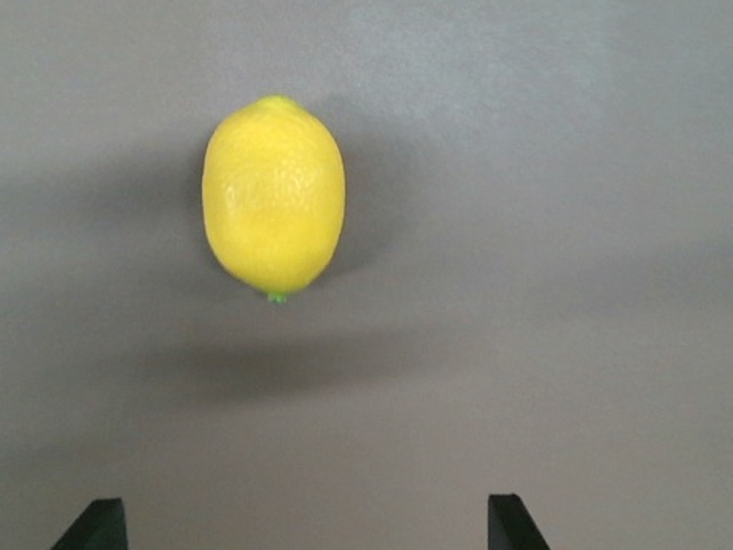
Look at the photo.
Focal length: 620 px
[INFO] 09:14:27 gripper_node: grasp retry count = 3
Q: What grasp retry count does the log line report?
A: The log line reports a grasp retry count of 3.
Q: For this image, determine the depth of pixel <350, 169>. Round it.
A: 0.31 m
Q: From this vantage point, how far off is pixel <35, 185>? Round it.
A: 0.31 m
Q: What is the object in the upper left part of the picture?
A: A yellow lemon
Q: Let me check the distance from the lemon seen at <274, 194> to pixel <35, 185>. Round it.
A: 0.14 m
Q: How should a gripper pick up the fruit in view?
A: Close the jaws gently around its middle, using just enough force to keep it from rolling or slipping.
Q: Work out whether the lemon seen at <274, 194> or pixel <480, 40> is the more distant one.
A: pixel <480, 40>
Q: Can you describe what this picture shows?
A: A single yellow lemon with a small green tip rests on a plain grey surface, with two dark gripper fingertips visible at the bottom edge.
